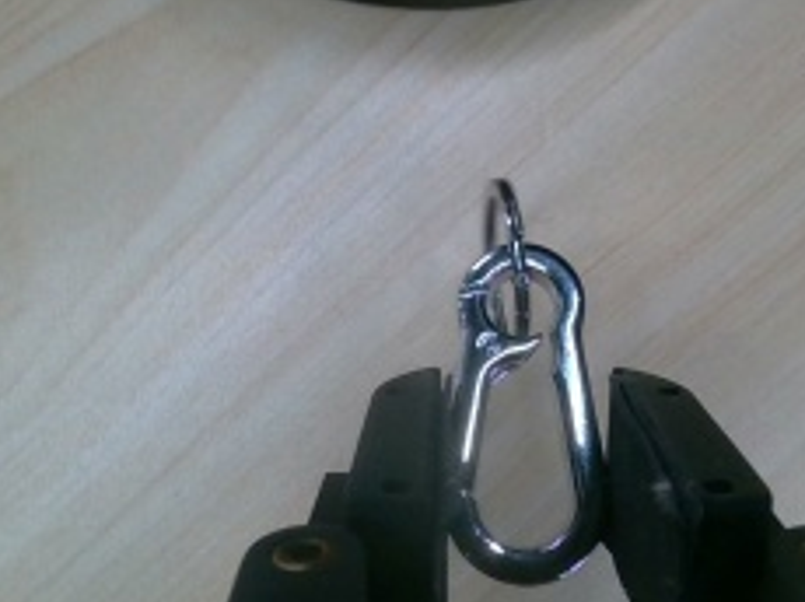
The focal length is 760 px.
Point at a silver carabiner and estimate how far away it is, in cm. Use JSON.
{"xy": [495, 355], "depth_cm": 10.6}
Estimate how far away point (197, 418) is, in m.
0.147
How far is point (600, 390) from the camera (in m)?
0.154
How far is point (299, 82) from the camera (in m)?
0.147
